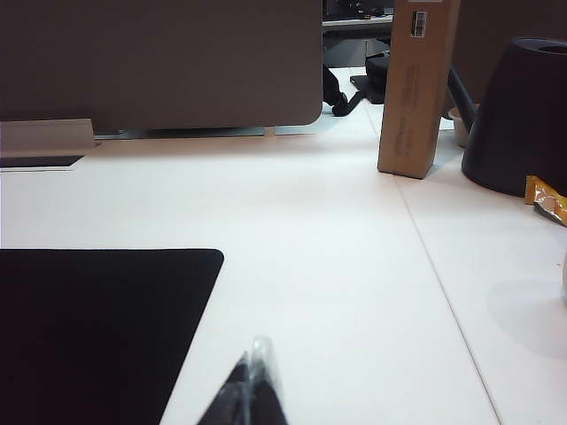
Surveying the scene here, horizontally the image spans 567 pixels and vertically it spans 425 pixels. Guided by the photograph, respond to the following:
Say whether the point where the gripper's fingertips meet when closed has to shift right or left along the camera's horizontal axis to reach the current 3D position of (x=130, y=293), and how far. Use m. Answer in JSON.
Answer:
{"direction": "left", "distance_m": 0.134}

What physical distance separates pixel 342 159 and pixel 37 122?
21.71 inches

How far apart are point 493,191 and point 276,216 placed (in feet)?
0.919

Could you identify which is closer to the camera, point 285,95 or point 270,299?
point 270,299

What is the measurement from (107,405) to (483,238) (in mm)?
373

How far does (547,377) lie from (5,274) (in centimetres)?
47.3

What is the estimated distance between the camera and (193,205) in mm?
522

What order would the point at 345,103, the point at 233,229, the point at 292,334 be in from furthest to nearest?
the point at 345,103 → the point at 233,229 → the point at 292,334

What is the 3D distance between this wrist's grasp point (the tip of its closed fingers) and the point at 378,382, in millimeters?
207

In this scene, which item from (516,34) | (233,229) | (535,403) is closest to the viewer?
(535,403)

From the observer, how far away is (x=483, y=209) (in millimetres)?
480

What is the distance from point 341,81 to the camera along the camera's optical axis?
45.90 inches

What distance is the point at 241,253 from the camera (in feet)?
1.376

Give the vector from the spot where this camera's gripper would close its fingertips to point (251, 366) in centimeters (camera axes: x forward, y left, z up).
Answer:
(-0.6, -0.1, 0.3)

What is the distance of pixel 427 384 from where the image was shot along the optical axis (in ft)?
0.885

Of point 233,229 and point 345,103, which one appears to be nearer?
point 233,229

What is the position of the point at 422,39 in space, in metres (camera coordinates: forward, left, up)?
(0.486, -0.160, 0.206)

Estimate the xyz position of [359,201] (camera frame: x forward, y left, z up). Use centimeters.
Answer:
(51.3, -9.0, 1.3)

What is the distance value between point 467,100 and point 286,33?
0.305 meters

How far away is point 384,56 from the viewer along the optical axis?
1.074 meters

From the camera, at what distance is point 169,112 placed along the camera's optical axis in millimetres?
743

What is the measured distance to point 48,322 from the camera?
335mm

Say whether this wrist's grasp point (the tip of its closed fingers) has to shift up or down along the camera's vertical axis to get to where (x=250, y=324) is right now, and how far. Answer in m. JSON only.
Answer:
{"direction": "down", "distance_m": 0.055}

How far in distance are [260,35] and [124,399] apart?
1.906 feet

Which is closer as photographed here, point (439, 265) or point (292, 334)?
point (292, 334)

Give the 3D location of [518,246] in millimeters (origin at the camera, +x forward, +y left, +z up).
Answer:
(408, -232, -36)

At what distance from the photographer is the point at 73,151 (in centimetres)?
73.0
